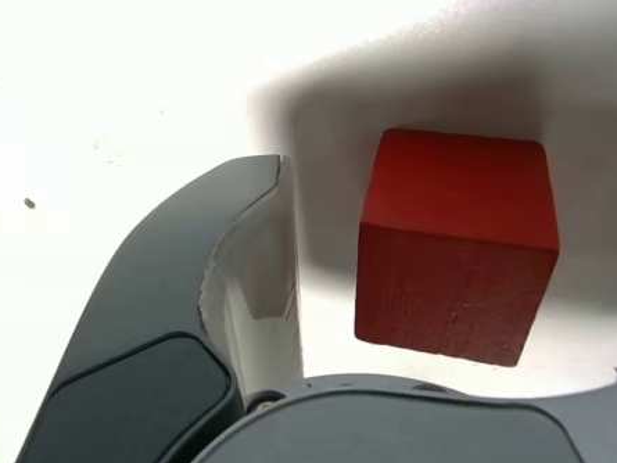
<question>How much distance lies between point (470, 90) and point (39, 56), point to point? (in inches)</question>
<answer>They're about 5in apart.</answer>
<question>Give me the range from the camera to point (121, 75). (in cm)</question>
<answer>About 15cm from the camera.</answer>
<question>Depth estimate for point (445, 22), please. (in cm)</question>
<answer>12cm or so.</answer>
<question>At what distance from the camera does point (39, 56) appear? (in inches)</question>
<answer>Estimated at 6in.</answer>
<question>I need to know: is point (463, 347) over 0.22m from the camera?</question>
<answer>nope</answer>
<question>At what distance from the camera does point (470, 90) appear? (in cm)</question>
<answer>13cm or so.</answer>
